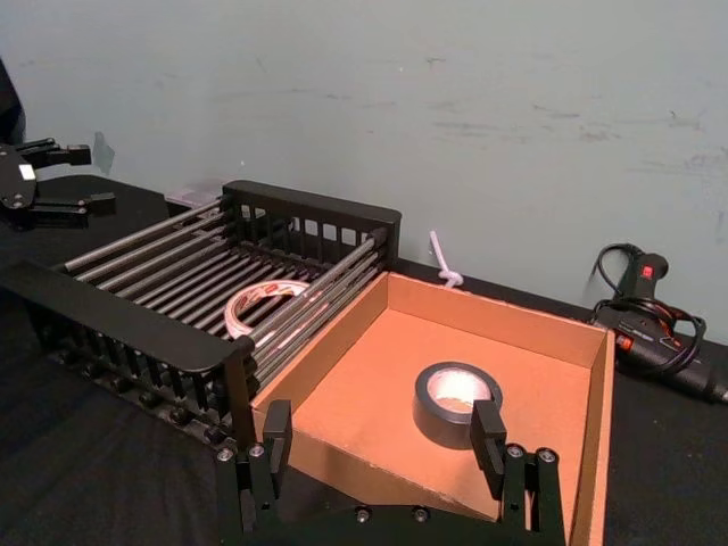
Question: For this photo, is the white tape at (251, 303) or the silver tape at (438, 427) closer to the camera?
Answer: silver tape

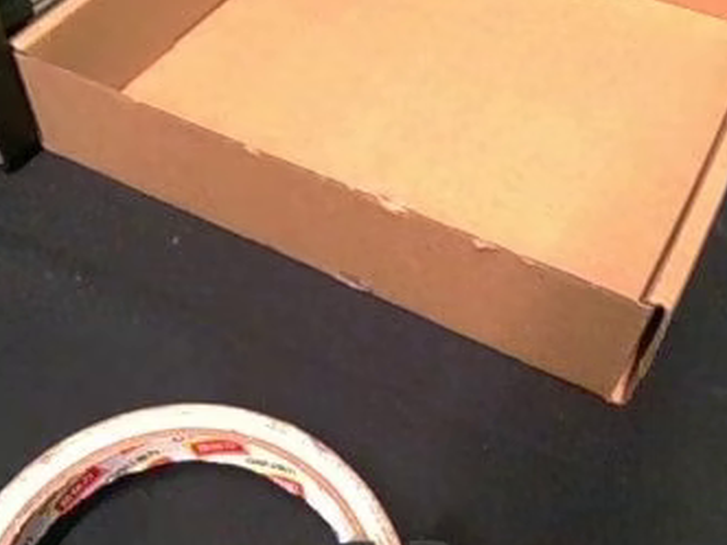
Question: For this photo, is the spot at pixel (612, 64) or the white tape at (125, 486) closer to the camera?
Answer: white tape at (125, 486)

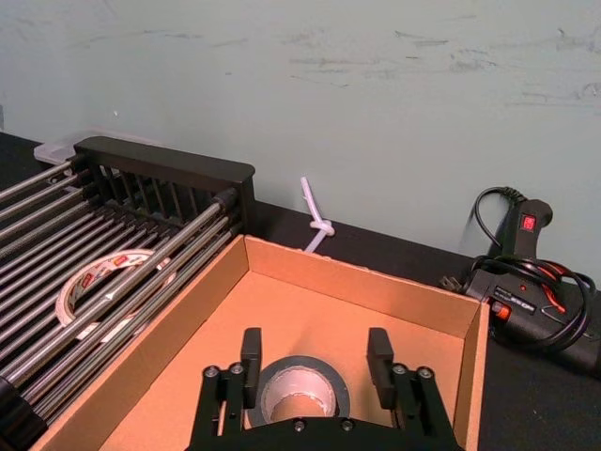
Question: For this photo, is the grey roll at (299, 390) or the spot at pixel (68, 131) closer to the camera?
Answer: grey roll at (299, 390)

